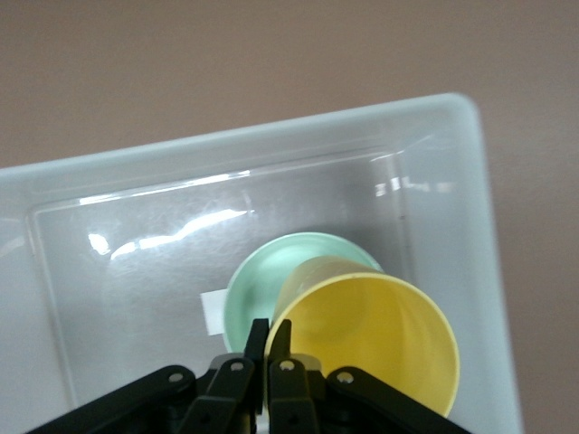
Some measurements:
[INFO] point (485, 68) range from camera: 29 cm.
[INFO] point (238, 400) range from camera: 10 cm.
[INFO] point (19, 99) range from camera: 27 cm.
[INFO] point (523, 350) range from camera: 30 cm.
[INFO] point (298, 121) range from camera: 19 cm.
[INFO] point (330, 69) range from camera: 28 cm.
